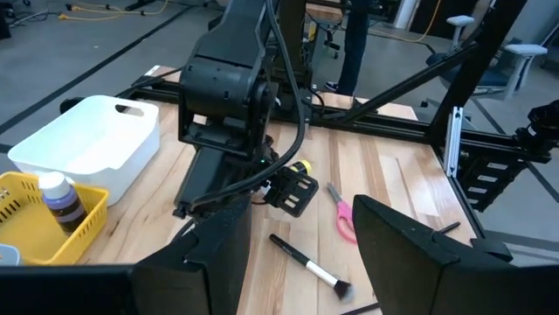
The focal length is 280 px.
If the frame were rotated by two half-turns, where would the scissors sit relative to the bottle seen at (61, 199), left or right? right
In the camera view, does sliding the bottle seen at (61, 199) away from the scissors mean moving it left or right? left
